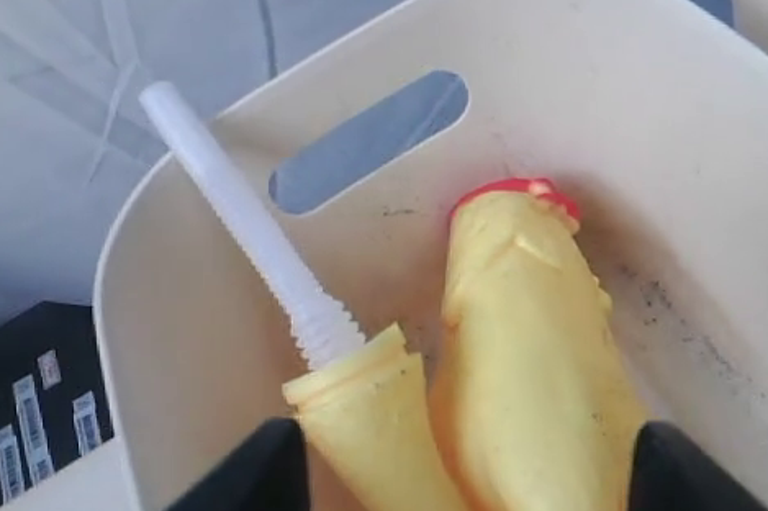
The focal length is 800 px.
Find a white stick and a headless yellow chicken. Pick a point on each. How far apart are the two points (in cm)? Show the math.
White stick: at (244, 217), depth ~ 23.1 cm
Headless yellow chicken: at (531, 348), depth ~ 24.2 cm
Gap in the image plane ~ 9.2 cm
Depth gap = 24.2 - 23.1 = 1.1 cm
Straight-line distance = sqrt(gap in the image plane**2 + depth gap**2) = sqrt(9.2**2 + 1.1**2) = 9.3 cm
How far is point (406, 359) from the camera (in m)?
0.22
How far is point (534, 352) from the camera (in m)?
0.24
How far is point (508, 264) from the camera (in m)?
0.26
